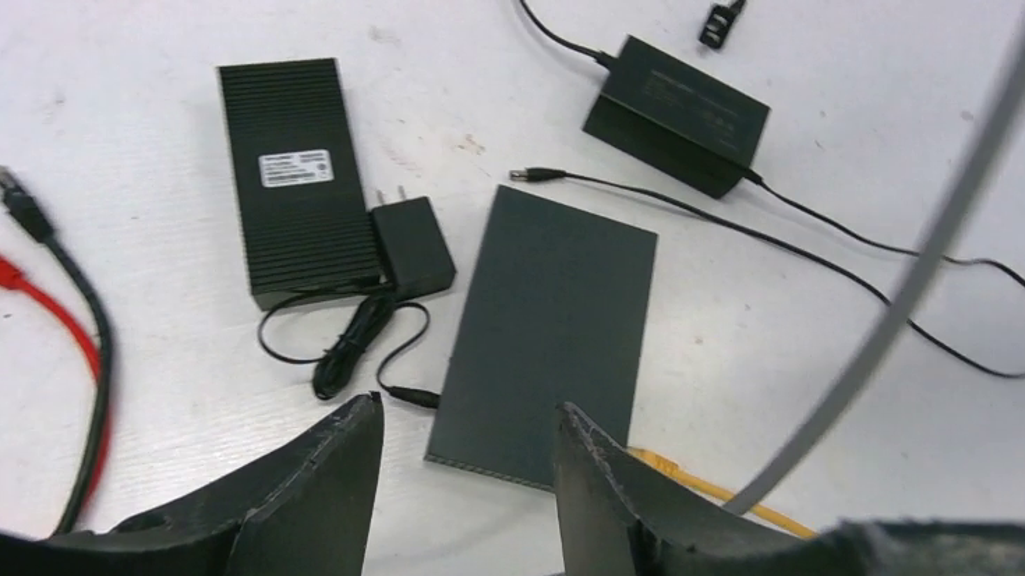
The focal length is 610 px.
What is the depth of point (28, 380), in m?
0.295
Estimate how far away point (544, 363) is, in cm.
31.8
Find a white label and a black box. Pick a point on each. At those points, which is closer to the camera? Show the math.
White label: at (297, 168), depth ≈ 32.9 cm
Black box: at (671, 115), depth ≈ 37.0 cm
Comparison: 32.9 < 37.0
Closer: white label
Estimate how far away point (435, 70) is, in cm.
39.5
